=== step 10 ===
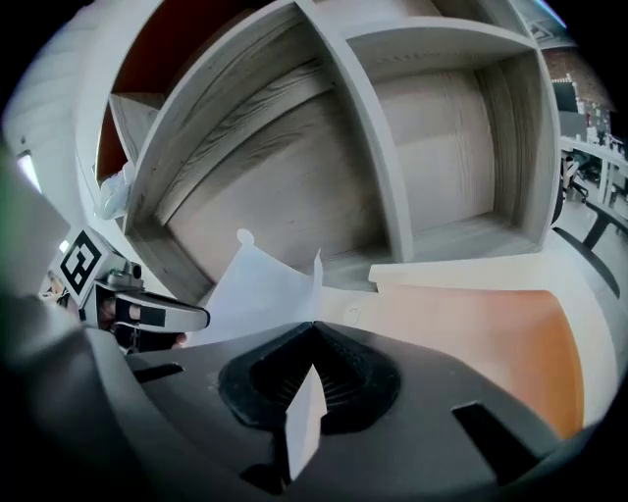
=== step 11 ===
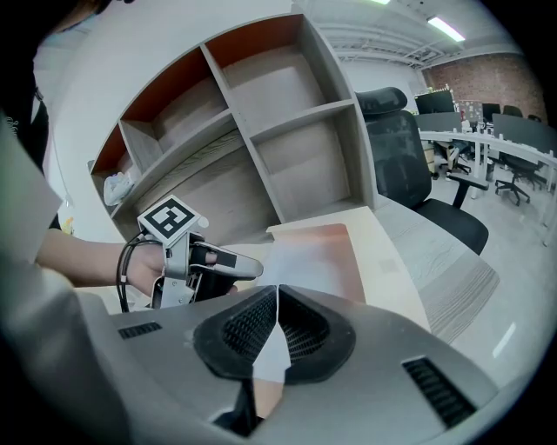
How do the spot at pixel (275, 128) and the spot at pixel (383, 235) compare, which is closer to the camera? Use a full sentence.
Of the spot at pixel (275, 128) and the spot at pixel (383, 235), the shallower in depth is the spot at pixel (383, 235).
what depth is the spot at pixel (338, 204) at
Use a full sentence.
By my estimate, the spot at pixel (338, 204) is 41.9 centimeters from the camera.
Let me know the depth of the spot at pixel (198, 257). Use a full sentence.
Relative to the camera, the spot at pixel (198, 257) sits at a depth of 15.7 centimeters.
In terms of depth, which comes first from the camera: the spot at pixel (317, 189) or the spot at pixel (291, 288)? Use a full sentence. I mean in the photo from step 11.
Of the spot at pixel (317, 189) and the spot at pixel (291, 288), nearest the camera position is the spot at pixel (291, 288).
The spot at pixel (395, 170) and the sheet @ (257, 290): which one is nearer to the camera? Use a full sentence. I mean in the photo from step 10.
Comparing the spot at pixel (395, 170) and the sheet @ (257, 290), the smaller distance from the camera belongs to the spot at pixel (395, 170).
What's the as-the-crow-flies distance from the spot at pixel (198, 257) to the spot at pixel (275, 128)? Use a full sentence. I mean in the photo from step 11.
The distance from the spot at pixel (198, 257) to the spot at pixel (275, 128) is 28.1 centimeters.
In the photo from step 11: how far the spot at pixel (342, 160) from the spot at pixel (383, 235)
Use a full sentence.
The Euclidean distance from the spot at pixel (342, 160) to the spot at pixel (383, 235) measures 31.3 centimeters.
